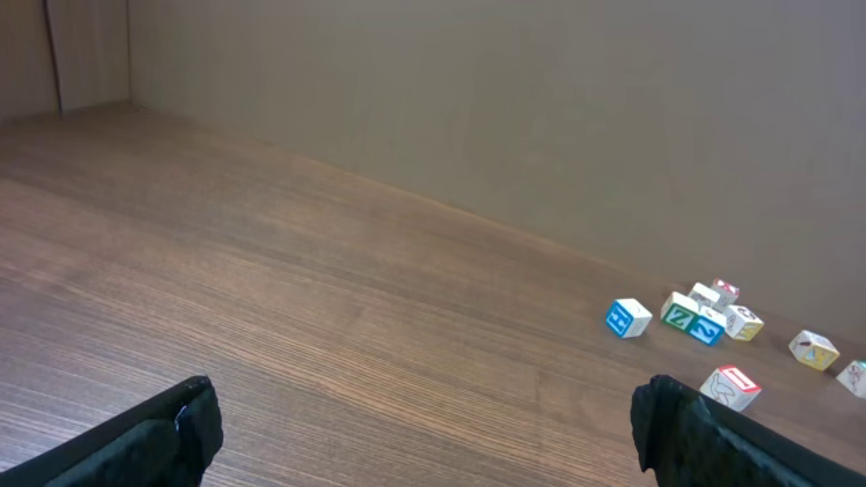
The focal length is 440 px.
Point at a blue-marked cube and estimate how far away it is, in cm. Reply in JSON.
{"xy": [629, 317], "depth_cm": 46.0}
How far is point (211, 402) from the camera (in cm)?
9.4
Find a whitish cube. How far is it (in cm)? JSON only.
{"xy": [744, 323], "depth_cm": 52.4}
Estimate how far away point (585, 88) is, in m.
0.543
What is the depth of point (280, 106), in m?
0.630
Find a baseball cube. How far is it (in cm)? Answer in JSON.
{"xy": [728, 386], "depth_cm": 40.2}
